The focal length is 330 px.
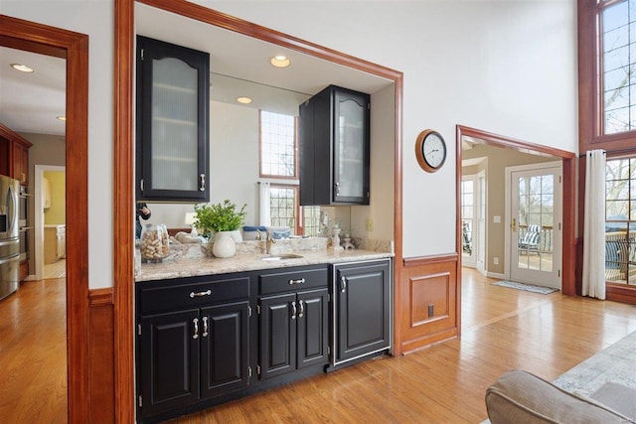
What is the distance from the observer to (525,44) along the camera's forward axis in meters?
4.25

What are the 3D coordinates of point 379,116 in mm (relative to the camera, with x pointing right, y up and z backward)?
(576, 899, -3070)

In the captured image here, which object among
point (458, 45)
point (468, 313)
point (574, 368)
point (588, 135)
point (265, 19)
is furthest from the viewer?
point (588, 135)

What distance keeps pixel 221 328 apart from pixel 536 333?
328 cm

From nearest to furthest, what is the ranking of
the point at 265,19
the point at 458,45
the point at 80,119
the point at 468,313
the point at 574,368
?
the point at 80,119 < the point at 265,19 < the point at 574,368 < the point at 458,45 < the point at 468,313

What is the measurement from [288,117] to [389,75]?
1137mm

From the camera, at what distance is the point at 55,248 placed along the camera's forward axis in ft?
26.1

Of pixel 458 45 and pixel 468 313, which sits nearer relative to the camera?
pixel 458 45

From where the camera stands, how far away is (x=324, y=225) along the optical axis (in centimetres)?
335

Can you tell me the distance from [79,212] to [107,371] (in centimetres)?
87

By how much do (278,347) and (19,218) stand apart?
19.2ft

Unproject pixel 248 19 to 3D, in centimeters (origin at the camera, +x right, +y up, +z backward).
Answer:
(-46, 128, -217)

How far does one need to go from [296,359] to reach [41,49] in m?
2.42

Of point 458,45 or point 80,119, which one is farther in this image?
point 458,45

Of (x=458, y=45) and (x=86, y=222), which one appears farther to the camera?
(x=458, y=45)

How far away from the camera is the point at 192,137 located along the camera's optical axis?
2295mm

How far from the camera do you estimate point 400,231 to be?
115 inches

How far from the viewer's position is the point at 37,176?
6.05 m

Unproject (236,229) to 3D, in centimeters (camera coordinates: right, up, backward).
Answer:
(-68, -15, -271)

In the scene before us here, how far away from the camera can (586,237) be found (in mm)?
4914

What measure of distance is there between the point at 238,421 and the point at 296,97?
8.89ft

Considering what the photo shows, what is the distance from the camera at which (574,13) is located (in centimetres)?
512

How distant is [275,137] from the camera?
137 inches
